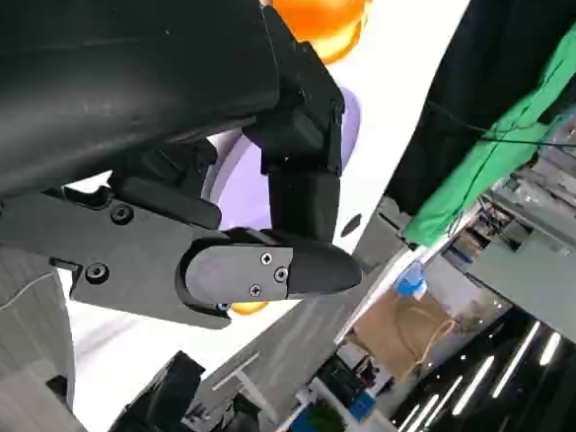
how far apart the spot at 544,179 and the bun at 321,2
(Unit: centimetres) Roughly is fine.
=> about 537 cm
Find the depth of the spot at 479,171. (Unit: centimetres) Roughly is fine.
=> about 80 cm
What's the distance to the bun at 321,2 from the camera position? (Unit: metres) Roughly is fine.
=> about 0.28 m
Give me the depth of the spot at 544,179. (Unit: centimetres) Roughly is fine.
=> about 467 cm
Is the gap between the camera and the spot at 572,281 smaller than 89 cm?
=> no
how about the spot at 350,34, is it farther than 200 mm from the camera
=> yes
